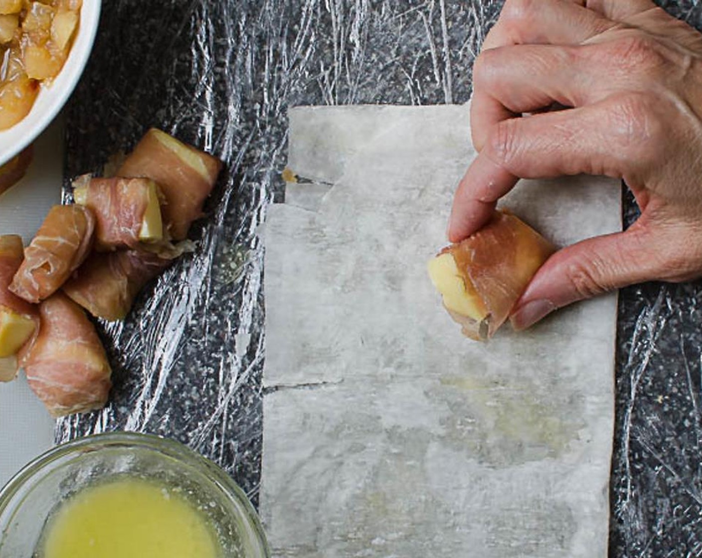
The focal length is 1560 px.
Ignore everything else; how wide is the prosciutto-wrapped bundle at (488, 273)?
Approximately 3.0 cm
Measure longest side of the prosciutto-wrapped bundle at (488, 273).
Approximately 4.3 cm
